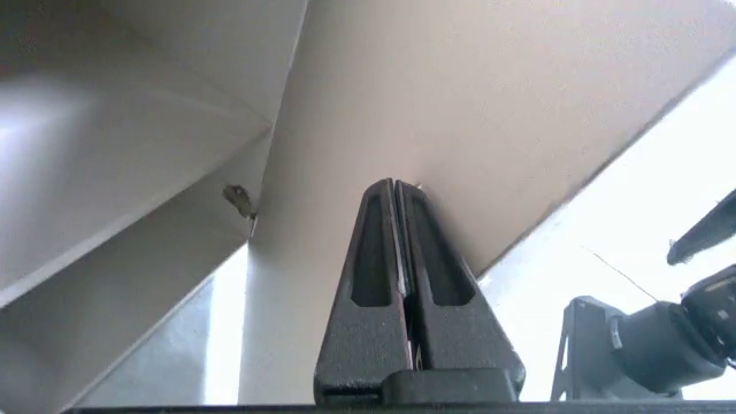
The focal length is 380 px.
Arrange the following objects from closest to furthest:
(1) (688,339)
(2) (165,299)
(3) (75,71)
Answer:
(1) (688,339) < (3) (75,71) < (2) (165,299)

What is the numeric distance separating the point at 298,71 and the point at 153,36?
245 millimetres

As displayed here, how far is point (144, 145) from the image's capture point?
40.1 cm

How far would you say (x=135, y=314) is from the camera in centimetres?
53.0

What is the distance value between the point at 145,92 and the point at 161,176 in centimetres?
14.5

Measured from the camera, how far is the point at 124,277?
55.9 centimetres

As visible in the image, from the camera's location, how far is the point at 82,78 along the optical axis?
430 mm

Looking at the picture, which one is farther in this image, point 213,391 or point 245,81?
point 213,391

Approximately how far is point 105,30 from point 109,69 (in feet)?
0.260

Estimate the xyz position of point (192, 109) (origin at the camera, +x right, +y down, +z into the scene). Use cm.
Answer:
(-21.5, -12.6, 46.1)

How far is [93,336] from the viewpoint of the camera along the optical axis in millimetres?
495

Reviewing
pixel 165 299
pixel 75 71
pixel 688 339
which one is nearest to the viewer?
pixel 688 339

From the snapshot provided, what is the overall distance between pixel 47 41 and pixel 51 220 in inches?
10.69

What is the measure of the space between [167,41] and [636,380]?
675mm

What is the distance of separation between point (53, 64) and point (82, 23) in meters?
0.094

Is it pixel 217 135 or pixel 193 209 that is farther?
pixel 193 209

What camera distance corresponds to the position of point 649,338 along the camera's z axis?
1.229 feet

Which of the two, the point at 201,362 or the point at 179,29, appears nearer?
the point at 179,29

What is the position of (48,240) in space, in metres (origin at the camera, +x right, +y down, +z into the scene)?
(-0.257, 0.023, 0.300)

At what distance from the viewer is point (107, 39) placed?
481 millimetres

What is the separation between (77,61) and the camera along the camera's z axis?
0.442 metres

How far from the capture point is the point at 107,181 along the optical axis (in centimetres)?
35.6

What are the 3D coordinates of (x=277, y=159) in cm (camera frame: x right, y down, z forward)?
(-10.9, -6.5, 46.3)
